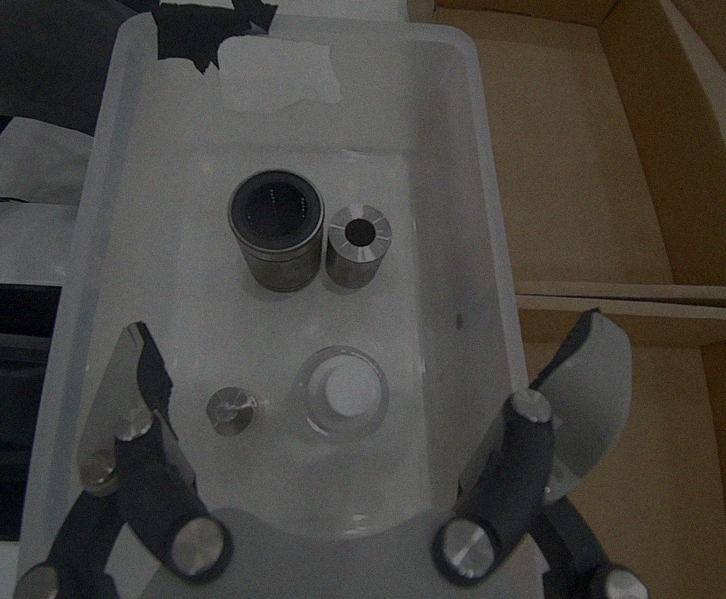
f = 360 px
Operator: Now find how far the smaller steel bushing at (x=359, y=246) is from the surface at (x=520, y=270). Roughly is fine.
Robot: The Euclidean distance from the surface at (x=520, y=270) to the smaller steel bushing at (x=359, y=246) measures 133mm.
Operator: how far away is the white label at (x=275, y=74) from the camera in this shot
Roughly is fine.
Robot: The camera sees the white label at (x=275, y=74) at a depth of 221mm.
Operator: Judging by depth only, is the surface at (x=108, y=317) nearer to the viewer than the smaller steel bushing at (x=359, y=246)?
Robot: yep
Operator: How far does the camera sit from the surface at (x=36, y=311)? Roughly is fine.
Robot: The surface at (x=36, y=311) sits 487mm from the camera.
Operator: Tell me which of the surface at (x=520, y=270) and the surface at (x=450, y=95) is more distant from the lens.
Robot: Given the surface at (x=520, y=270) and the surface at (x=450, y=95), the farther one from the lens is the surface at (x=520, y=270).
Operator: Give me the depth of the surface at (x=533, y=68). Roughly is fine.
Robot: From the look of it, the surface at (x=533, y=68) is 336mm from the camera.
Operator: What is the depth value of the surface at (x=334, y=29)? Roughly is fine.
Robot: From the lens, the surface at (x=334, y=29) is about 197mm away.
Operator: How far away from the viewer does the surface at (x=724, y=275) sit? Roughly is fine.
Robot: From the lens, the surface at (x=724, y=275) is about 250mm away.
